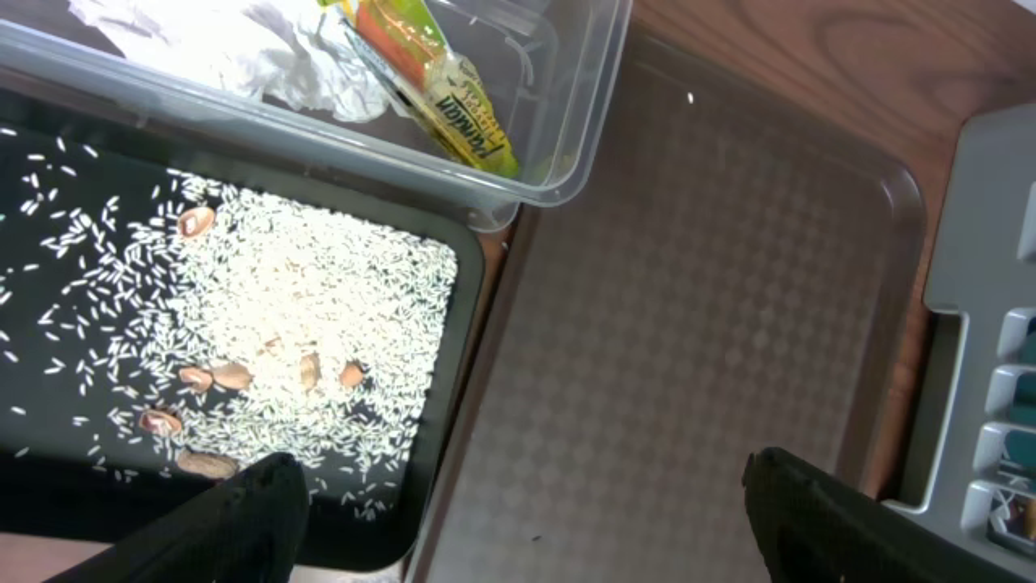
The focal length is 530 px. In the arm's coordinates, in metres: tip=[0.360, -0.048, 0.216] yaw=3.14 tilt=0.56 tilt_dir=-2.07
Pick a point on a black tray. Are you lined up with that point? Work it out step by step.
Black tray: at (70, 504)
Going straight down, the gripper lands at: (413, 359)
Offset right in the image ≈ -0.167 m
Offset up in the image ≈ -0.068 m
Image right, in the arm's axes = (cos(yaw), sin(yaw)) = (cos(3.14), sin(3.14)) = (-1.000, 0.002)
Image up, in the arm's axes = (-sin(yaw), cos(yaw)) = (-0.002, -1.000)
Move = offset right · image right + offset up · image up = -0.167 · (-1.000, 0.002) + (-0.068) · (-0.002, -1.000) = (0.167, 0.068) m
New position = tip + move = (0.360, -0.048) + (0.167, 0.068) = (0.527, 0.020) m
Length of the move = √(0.167² + 0.068²) = 0.180 m
Lined up (within 0.02 m)? 0.180 ≥ 0.02, so no
